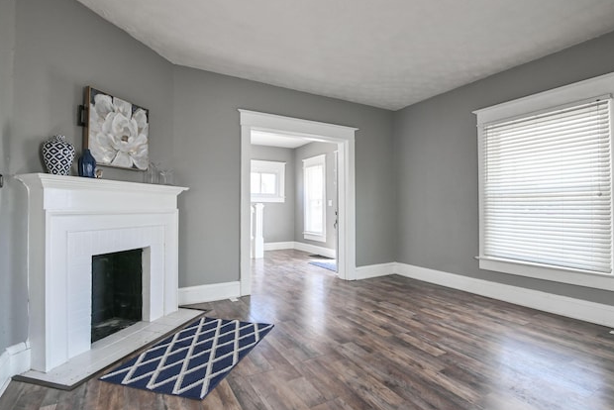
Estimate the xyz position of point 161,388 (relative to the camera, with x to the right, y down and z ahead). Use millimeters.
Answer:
(-835, 1059, 1856)

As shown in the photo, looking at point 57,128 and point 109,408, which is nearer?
point 109,408

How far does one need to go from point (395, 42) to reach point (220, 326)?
3089mm

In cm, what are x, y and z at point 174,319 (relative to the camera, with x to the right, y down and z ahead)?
(-121, 105, 296)

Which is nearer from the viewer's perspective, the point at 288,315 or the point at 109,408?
the point at 109,408

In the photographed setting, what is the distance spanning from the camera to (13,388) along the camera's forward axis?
187 cm

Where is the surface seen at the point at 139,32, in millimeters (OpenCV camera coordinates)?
(-1524, -1571, 2925)

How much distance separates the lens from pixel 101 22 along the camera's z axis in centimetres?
270

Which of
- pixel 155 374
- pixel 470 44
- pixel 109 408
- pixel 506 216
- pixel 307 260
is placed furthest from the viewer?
pixel 307 260

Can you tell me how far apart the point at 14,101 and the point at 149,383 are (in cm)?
197

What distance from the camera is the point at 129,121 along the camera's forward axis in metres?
2.90

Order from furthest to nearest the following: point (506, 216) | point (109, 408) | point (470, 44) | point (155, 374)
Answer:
point (506, 216), point (470, 44), point (155, 374), point (109, 408)

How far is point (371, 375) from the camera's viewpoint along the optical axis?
6.61 ft

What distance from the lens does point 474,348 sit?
2.42 m

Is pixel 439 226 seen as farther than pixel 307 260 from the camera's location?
No

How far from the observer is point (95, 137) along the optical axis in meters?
2.60

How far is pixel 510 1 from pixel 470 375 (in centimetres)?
272

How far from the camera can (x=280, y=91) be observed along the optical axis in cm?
418

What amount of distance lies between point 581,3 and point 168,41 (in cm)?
348

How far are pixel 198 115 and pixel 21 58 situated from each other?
1.66 m

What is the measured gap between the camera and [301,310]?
332 cm

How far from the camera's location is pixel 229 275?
380 cm

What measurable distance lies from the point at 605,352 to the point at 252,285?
140 inches
